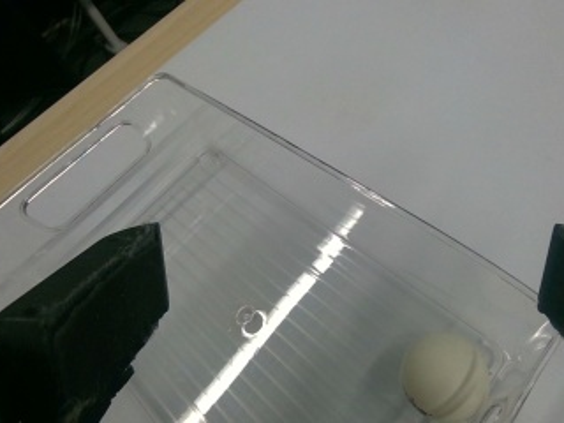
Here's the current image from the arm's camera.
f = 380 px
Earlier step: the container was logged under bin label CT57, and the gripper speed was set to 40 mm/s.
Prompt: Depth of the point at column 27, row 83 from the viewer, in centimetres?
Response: 130.6

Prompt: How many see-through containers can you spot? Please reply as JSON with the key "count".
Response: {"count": 1}

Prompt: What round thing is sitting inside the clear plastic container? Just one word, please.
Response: Ball

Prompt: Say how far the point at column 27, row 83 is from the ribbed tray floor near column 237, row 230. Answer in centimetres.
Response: 136.0

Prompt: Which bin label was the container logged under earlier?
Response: The container was logged under bin label CT57.

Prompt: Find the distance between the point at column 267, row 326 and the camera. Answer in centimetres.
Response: 23.9

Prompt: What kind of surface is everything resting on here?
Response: It's a plain, pale grey or white tabletop with a light wood-coloured edge.

